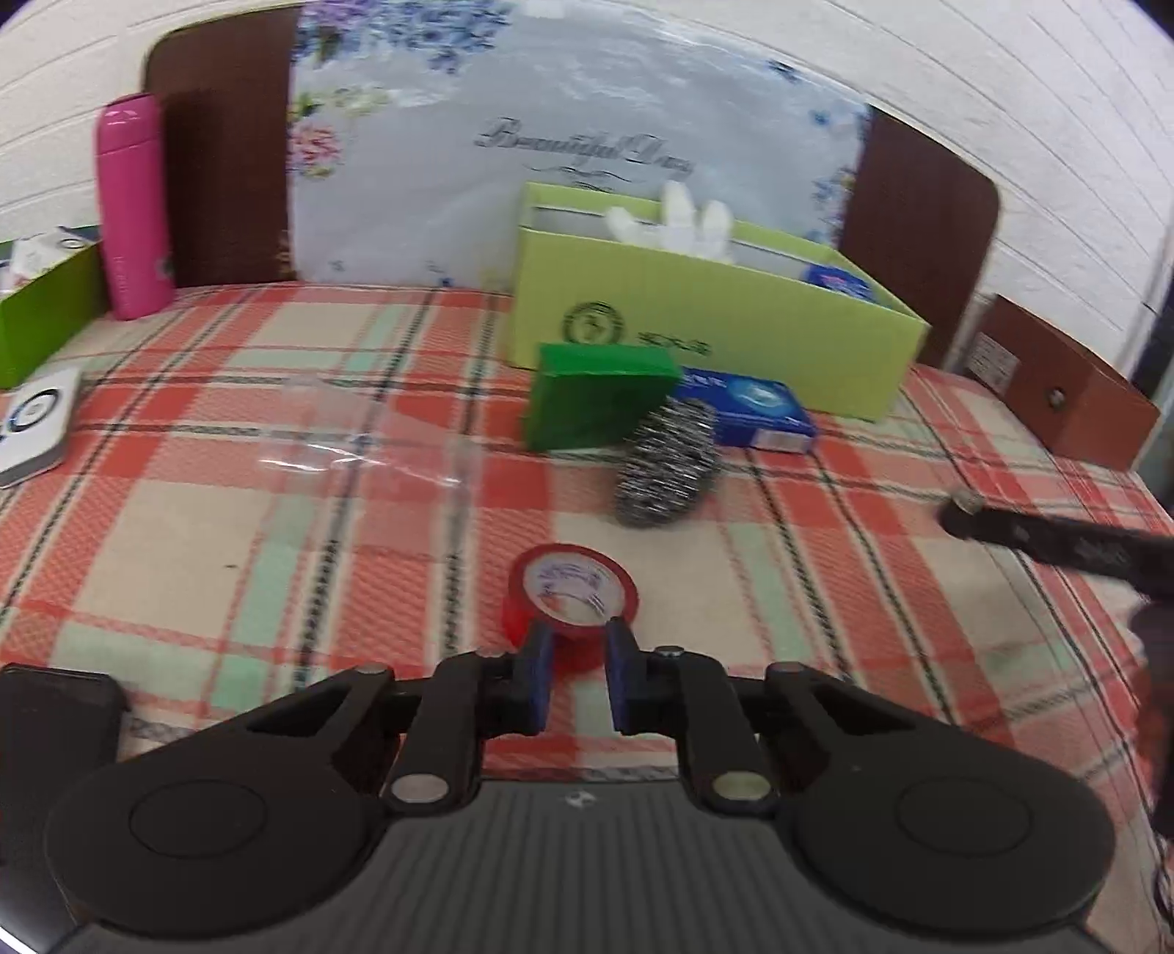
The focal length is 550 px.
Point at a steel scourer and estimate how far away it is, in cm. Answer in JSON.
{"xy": [666, 464], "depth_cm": 23.1}
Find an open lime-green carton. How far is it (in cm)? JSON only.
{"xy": [704, 330], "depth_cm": 31.0}
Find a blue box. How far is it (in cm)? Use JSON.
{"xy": [756, 403], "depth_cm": 30.7}
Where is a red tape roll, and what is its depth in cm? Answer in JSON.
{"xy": [571, 598], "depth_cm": 17.9}
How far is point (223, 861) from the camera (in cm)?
3.9
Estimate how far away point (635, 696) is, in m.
0.097
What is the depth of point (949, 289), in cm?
46.3
